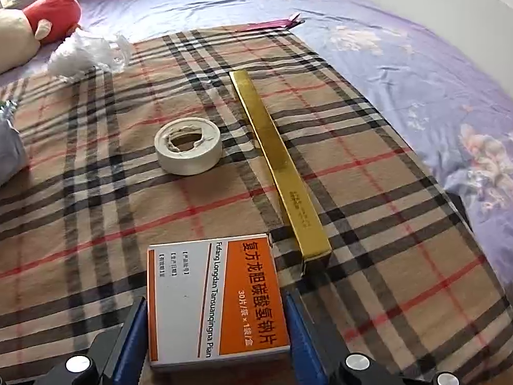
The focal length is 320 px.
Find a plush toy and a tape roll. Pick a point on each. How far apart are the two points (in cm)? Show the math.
Plush toy: pixel (6, 38), depth ≈ 81.4 cm
Tape roll: pixel (187, 146), depth ≈ 18.6 cm
Difference in the image plane ≈ 96.6 cm
Depth difference = 81.4 − 18.6 = 62.8 cm
Total distance = √(difference in the image plane² + depth difference²) = √(96.6² + 62.8²) = 115.2 cm
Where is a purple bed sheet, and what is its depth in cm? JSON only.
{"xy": [483, 148], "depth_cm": 53.4}
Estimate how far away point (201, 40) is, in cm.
30.1
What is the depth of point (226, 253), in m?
0.123
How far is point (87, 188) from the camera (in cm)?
17.8
